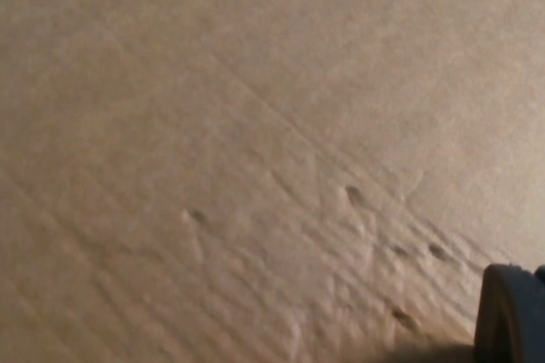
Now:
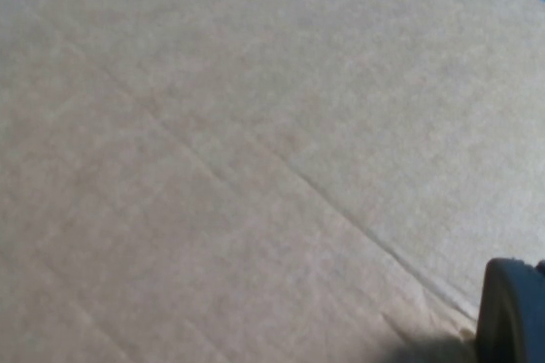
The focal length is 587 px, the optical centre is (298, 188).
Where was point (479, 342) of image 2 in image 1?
on the gripper
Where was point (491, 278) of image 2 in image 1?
on the gripper
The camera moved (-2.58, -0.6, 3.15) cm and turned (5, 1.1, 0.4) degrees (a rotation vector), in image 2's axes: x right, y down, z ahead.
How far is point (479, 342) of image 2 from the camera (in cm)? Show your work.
Match in image 1: it moves with the camera, so can't triangulate
Depth by eye: about 11.6 cm
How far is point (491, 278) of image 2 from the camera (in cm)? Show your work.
Match in image 1: it moves with the camera, so can't triangulate
Depth by eye: about 11.2 cm
